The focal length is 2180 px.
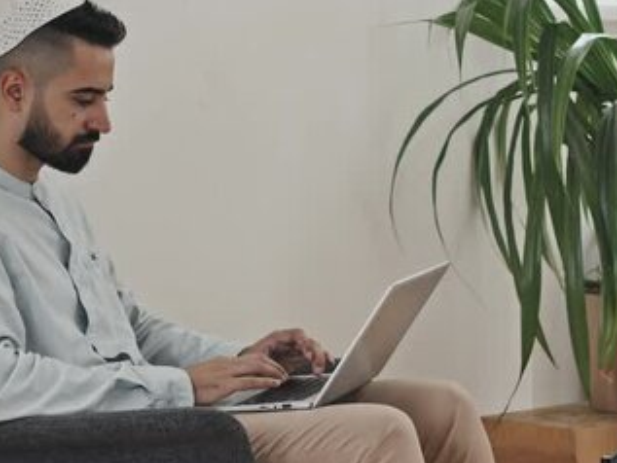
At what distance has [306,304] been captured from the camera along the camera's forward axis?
434 centimetres

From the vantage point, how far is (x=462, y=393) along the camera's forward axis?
3.51 meters

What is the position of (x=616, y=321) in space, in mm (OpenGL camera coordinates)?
(581, -171, -4131)

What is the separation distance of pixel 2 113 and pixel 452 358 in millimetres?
1547

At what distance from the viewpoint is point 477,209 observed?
4641mm

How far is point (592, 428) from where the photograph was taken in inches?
175

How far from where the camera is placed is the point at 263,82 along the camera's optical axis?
422cm

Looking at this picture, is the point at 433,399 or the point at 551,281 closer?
the point at 433,399

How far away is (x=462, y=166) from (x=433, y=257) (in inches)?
8.2

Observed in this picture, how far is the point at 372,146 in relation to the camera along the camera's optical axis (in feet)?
14.6

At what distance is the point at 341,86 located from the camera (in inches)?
172

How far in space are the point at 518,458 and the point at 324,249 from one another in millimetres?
609

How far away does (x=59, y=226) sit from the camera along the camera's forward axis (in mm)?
3403

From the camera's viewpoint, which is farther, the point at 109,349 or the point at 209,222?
the point at 209,222

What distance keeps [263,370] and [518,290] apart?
1005mm

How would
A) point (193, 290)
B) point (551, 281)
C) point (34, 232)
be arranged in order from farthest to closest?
1. point (551, 281)
2. point (193, 290)
3. point (34, 232)

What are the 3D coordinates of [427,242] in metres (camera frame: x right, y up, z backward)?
(0.25, -0.02, -4.54)

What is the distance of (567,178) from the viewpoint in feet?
13.8

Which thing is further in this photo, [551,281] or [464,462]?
[551,281]

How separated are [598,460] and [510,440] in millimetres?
185

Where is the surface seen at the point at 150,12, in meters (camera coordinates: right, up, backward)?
(-0.29, 0.40, -4.00)

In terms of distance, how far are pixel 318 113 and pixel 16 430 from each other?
4.68ft

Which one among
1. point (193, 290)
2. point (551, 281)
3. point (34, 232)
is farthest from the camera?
point (551, 281)
